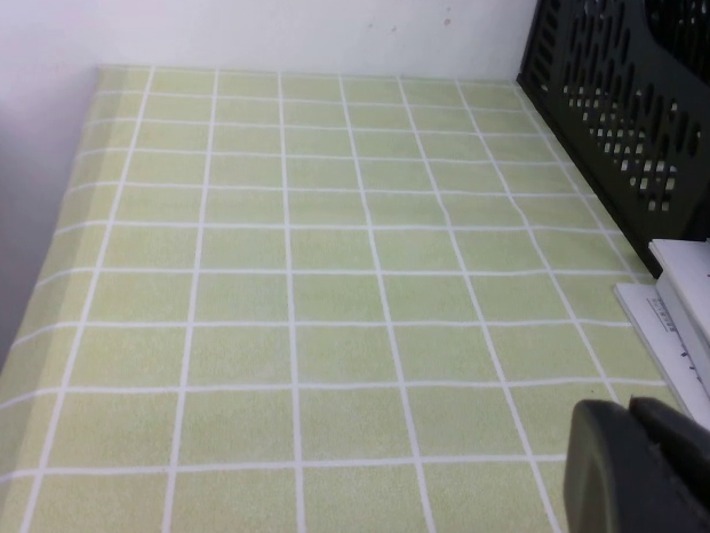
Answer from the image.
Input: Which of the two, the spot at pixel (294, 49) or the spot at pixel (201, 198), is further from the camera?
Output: The spot at pixel (294, 49)
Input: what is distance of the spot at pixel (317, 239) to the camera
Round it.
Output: 40 cm
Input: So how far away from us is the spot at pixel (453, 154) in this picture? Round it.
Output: 49 cm
